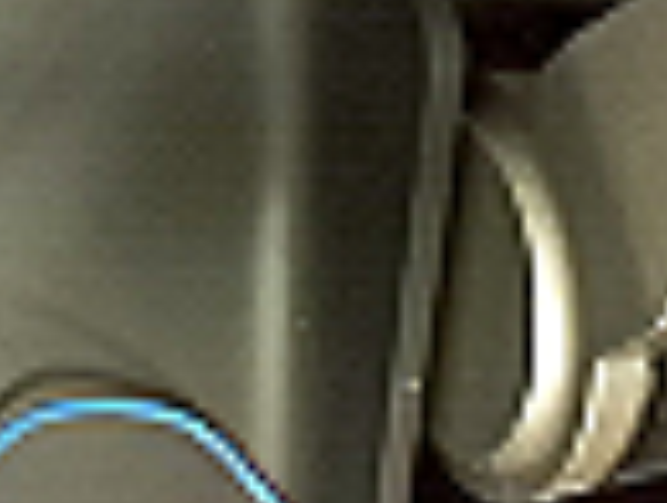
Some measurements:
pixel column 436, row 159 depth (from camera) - 24 cm.
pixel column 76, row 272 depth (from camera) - 26 cm.
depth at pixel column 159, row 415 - 27 cm.
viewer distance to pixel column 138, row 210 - 26 cm.
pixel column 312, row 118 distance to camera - 26 cm.
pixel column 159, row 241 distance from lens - 26 cm.
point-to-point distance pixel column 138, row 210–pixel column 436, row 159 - 8 cm.
